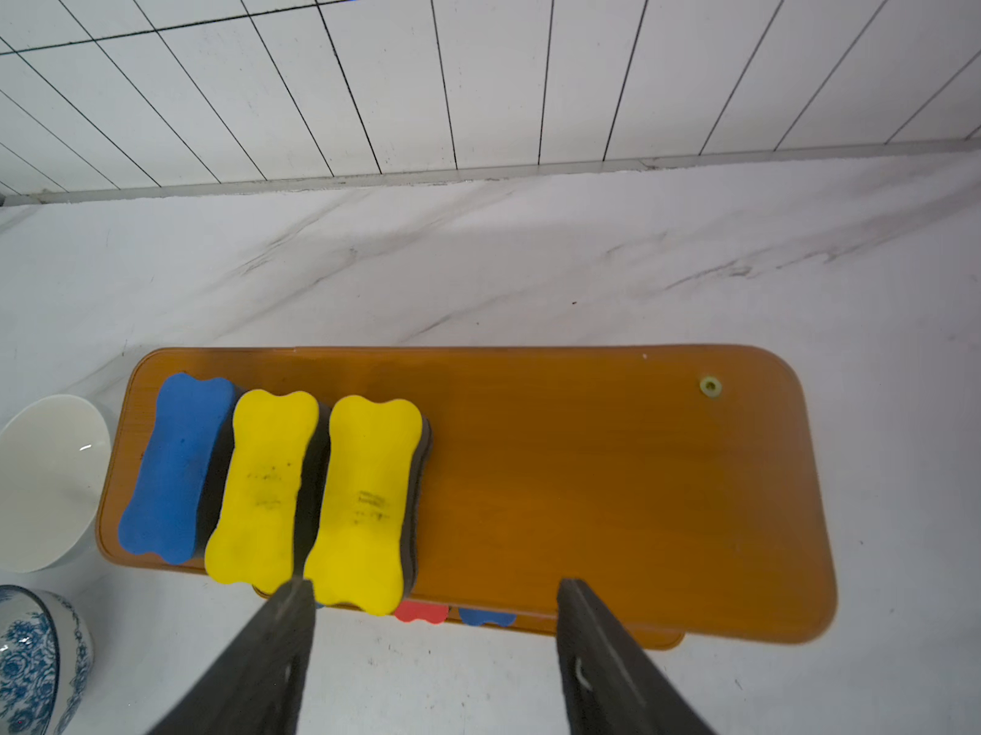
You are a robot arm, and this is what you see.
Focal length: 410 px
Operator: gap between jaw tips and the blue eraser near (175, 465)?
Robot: Approx. 13.5 centimetres.
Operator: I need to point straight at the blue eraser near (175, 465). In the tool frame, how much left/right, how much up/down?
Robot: Left: 11.0 centimetres, then down: 2.4 centimetres.
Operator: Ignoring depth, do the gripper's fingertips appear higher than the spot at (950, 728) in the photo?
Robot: Yes.
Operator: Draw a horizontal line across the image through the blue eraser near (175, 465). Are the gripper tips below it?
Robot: Yes.
